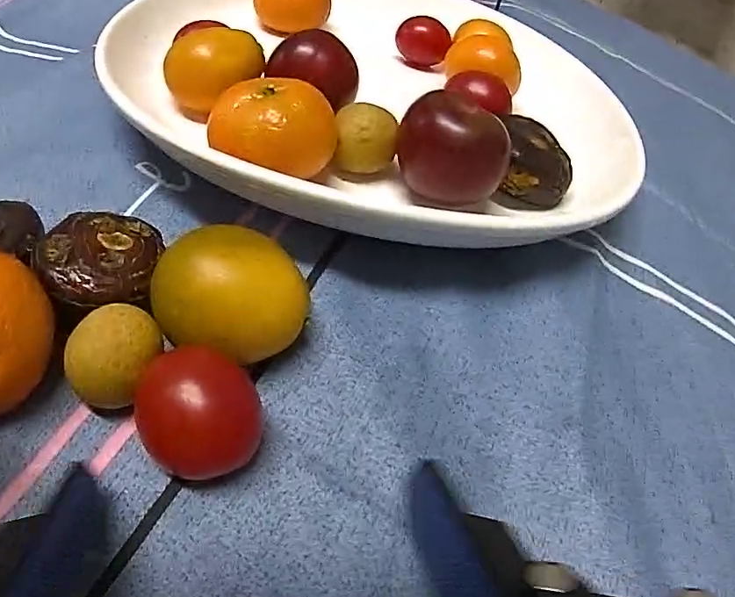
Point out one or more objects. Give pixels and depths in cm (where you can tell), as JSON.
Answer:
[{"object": "yellow-green fruit", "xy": [228, 295], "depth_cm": 12.7}, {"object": "red tomato", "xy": [197, 413], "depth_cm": 10.9}, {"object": "white oval plate", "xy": [602, 187]}, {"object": "small tan longan", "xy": [113, 355], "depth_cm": 11.8}, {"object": "thin black cord", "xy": [93, 577]}]

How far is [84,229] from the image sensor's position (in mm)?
140

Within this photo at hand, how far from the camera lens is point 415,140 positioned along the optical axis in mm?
178

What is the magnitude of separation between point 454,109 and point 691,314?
0.13 m

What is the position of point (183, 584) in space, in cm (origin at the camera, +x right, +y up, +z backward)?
(-3.9, -6.5, -10.5)

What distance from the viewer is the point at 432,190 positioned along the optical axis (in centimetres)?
18.1

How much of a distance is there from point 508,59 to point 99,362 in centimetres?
22.9

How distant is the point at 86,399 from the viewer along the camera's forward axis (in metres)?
0.12

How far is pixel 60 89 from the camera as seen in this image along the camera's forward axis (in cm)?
22.3

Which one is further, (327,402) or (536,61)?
(536,61)

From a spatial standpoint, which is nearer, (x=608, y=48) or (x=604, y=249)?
(x=604, y=249)

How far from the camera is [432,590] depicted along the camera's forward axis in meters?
0.12

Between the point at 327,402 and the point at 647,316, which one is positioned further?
the point at 647,316

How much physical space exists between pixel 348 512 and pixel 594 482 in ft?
0.24

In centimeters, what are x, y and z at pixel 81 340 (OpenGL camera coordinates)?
(-6.8, -1.0, -11.7)

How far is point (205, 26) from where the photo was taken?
219 millimetres

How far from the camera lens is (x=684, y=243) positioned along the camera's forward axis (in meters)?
0.24

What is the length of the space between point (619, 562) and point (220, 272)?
0.440 feet
